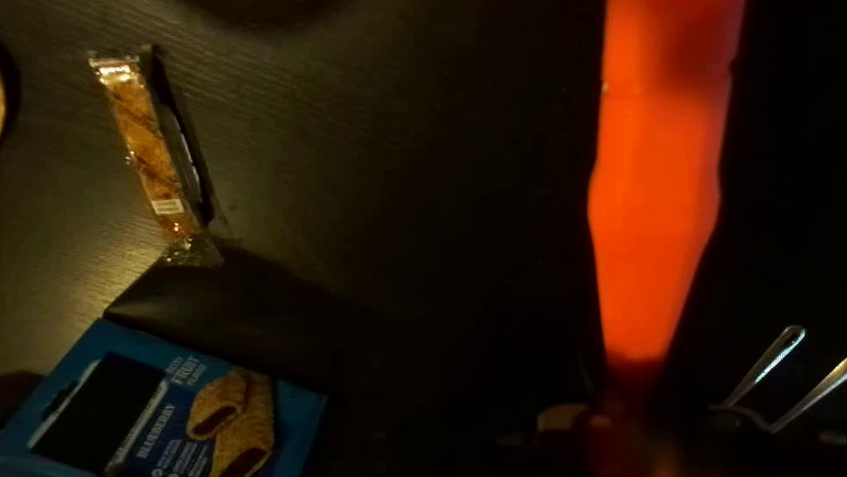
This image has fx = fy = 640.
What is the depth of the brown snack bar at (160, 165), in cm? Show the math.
Physical size ≈ 15.2 cm
Endpoints: (118, 55), (199, 265)
Size in the image = √((199 − 118)² + (265 − 55)²) = 225 px
Depth = focal length × physical size ÷ size in the image = 640 × 15.2 ÷ 225 = 43.2 cm
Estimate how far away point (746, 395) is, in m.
0.605
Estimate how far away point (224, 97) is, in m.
0.444
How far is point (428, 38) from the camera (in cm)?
42.6
